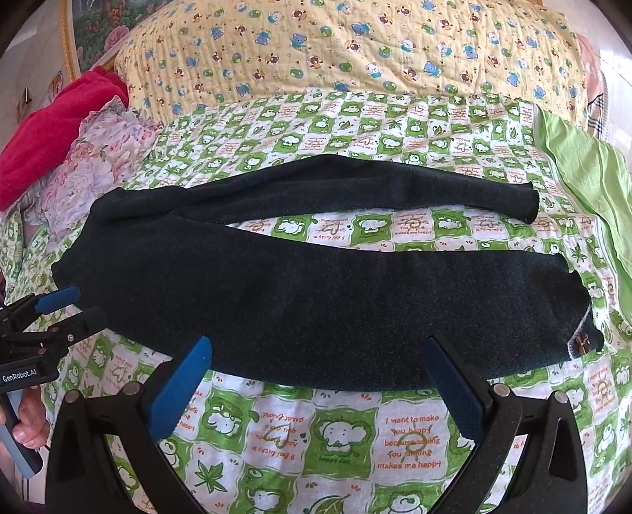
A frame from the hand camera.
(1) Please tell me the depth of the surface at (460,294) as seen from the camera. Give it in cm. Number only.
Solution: 16.1
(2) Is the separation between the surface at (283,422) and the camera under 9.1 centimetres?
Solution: nope
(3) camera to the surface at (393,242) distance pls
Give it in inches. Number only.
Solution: 8.8
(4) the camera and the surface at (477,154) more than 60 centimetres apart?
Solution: nope
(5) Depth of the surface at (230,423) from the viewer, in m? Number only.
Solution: 0.136
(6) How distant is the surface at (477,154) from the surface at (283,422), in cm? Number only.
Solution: 40.0
